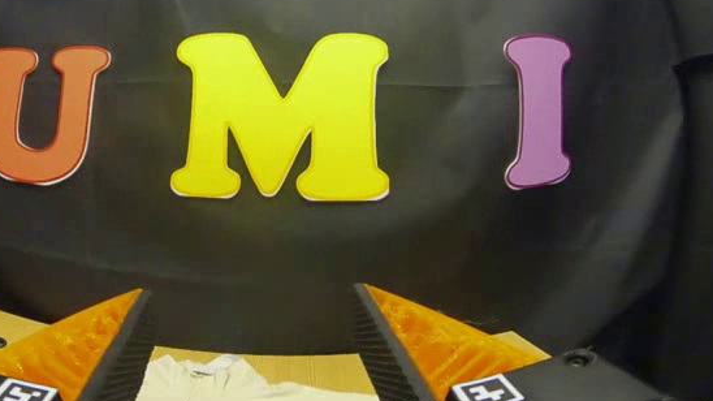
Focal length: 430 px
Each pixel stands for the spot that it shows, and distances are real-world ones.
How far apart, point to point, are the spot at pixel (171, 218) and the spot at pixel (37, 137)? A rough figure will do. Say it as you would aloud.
Thirty-four centimetres
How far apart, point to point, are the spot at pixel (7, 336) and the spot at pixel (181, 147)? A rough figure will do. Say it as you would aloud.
Fifty-eight centimetres
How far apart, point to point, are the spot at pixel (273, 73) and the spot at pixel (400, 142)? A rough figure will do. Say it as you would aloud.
Twenty-six centimetres
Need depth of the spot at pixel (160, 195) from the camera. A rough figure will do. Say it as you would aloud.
Sixty-nine centimetres
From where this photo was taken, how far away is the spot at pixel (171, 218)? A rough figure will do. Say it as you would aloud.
Sixty-nine centimetres
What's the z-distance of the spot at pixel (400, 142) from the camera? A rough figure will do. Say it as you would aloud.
Seventy-two centimetres
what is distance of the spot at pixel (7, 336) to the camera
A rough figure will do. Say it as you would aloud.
Fifty-seven centimetres
